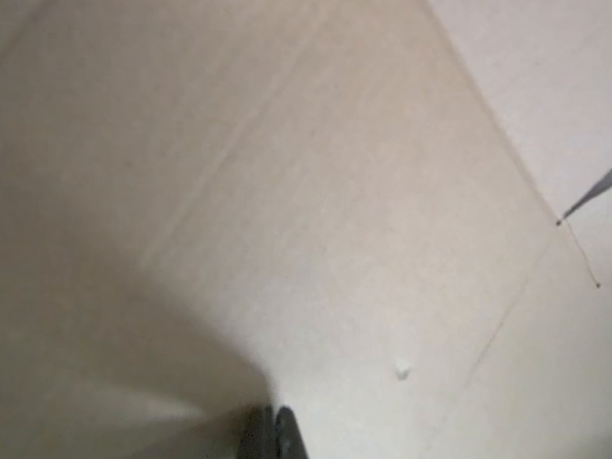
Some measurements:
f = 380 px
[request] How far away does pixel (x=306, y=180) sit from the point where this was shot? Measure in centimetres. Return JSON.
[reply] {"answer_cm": 8.9}
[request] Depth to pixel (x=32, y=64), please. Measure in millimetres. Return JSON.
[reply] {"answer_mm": 58}
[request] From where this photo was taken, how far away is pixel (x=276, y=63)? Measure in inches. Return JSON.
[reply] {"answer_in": 3.1}
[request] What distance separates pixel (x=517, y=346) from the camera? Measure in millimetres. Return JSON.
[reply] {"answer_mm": 148}
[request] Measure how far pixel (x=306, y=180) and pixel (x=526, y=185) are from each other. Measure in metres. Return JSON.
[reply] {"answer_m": 0.082}
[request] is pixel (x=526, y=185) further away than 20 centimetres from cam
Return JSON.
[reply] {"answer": false}
